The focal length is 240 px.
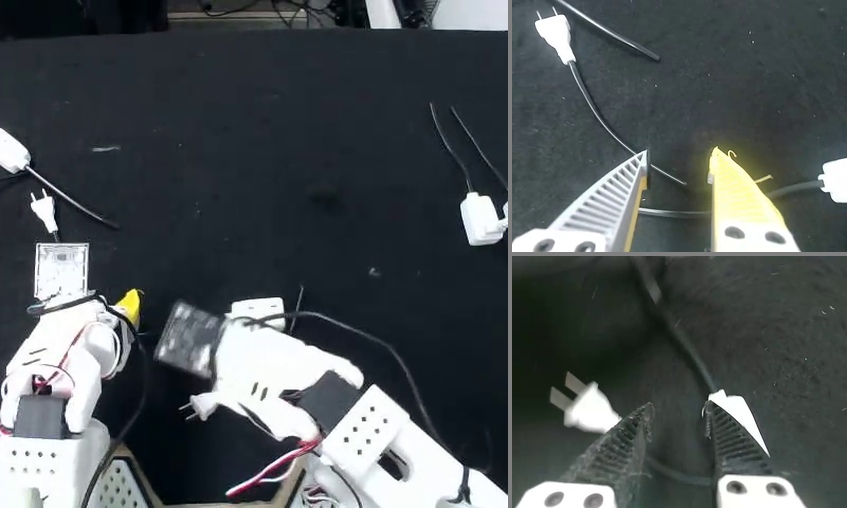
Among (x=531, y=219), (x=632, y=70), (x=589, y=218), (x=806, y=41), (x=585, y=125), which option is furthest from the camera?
(x=806, y=41)

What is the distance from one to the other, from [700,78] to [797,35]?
4.12 inches

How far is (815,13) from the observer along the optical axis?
0.754 feet

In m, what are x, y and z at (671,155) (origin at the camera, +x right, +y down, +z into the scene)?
(-0.001, 0.023, 0.167)

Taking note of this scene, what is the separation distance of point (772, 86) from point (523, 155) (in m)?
0.191

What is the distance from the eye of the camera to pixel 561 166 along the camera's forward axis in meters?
0.157

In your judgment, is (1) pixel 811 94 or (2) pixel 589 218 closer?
(2) pixel 589 218

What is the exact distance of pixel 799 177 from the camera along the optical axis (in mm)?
170

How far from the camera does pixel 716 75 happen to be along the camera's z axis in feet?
0.638

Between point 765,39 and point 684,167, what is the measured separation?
137 mm

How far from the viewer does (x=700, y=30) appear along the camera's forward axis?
21.0cm

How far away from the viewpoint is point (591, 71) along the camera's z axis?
0.184 meters

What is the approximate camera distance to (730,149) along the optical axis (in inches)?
6.79

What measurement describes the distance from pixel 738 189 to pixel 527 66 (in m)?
0.175

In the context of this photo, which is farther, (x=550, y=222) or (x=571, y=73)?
(x=571, y=73)

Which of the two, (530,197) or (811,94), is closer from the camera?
(530,197)

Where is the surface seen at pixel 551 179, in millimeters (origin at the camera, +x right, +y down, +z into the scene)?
(-78, 36, 153)

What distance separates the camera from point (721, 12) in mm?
220

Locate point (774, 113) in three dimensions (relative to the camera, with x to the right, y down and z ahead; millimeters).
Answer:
(79, -7, 187)

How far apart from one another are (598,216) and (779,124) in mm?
150

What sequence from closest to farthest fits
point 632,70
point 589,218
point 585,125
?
1. point 589,218
2. point 585,125
3. point 632,70

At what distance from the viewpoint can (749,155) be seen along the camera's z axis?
0.172 metres

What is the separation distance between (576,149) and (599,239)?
10.2 cm
